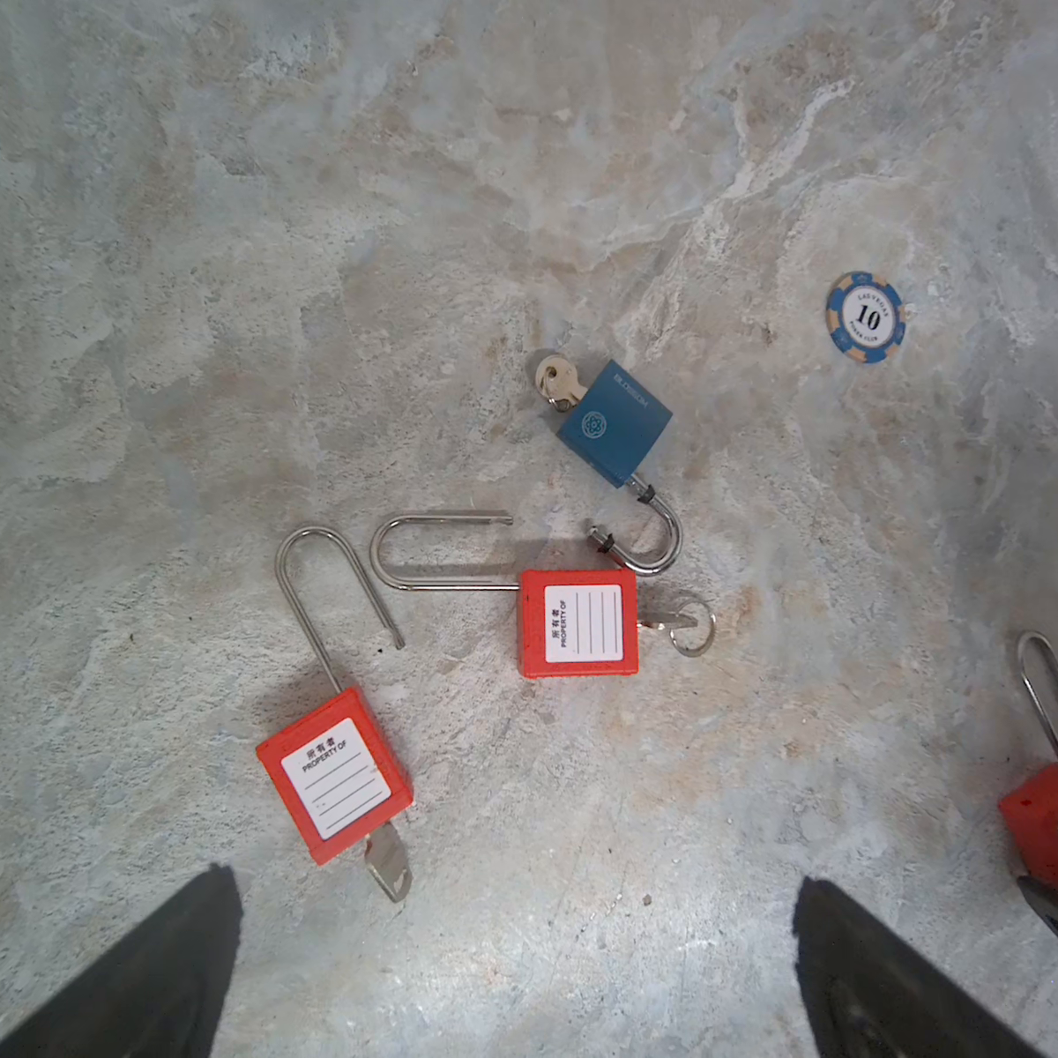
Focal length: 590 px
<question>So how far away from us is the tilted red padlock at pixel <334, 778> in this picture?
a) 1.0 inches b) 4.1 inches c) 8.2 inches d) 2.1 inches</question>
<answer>c</answer>
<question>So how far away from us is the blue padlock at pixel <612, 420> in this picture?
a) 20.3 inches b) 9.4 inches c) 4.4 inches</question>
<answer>b</answer>
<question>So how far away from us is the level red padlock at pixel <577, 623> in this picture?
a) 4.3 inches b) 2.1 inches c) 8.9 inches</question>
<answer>c</answer>
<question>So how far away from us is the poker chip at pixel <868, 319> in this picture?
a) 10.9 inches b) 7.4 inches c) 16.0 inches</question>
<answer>a</answer>
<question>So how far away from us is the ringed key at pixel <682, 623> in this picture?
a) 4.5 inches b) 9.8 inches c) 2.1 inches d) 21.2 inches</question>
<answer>b</answer>
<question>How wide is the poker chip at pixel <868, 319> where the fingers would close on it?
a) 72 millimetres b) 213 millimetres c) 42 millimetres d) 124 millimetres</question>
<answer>c</answer>
